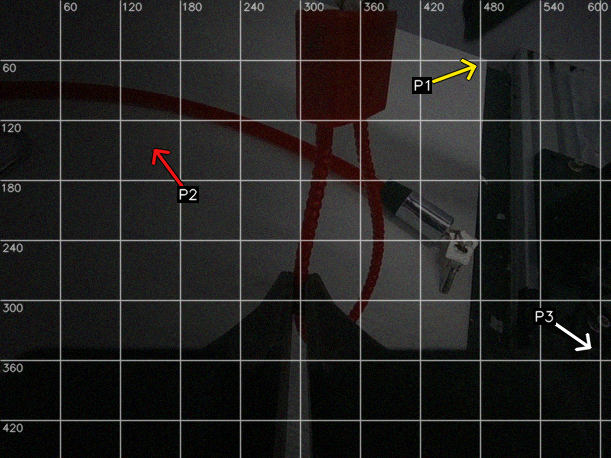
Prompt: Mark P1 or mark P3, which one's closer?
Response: mark P3

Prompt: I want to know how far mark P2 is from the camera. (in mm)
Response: 301

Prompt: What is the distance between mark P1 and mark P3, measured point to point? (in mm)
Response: 351

